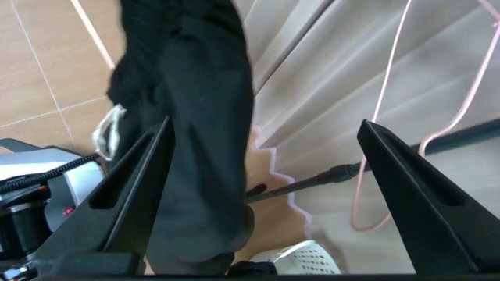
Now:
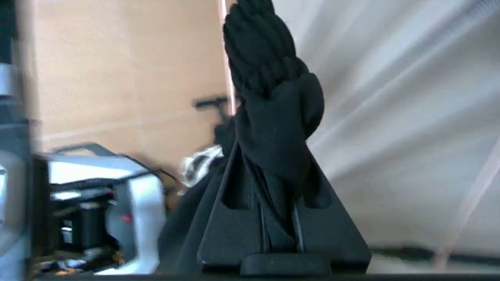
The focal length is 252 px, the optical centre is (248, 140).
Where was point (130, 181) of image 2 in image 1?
[66, 172]
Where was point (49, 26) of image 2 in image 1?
out of view
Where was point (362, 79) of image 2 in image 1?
[285, 34]
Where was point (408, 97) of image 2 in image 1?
[326, 45]
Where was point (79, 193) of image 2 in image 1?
[1, 198]
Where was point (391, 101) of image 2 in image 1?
[312, 52]
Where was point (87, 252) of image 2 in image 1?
[29, 257]
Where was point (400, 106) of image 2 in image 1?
[320, 55]
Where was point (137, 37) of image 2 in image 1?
[33, 11]
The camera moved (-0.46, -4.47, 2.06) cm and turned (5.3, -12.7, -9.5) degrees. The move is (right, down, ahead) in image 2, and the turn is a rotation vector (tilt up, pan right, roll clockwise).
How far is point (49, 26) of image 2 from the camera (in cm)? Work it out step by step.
In image 1: out of view, so can't triangulate
Depth by eye ≈ 116.3 cm
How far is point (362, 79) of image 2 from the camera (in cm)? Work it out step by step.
In image 1: (285, 34)
Lens distortion: small
Without the rotation = (285, 34) rotated by (-5.3, 12.7, 9.5) degrees = (359, 67)
Disparity in y = 67 - 79 = -12 px
Pixels from centre = 67 - 140 = -73 px
Depth = (focal length * move down - pixels from centre * move ahead) / disparity = (252 * (-4.47) - (-73) * 2.06) / (-12) = (-1126.44 - (-150.38)) / (-12) = -976.06 / (-12) = 81.3 cm
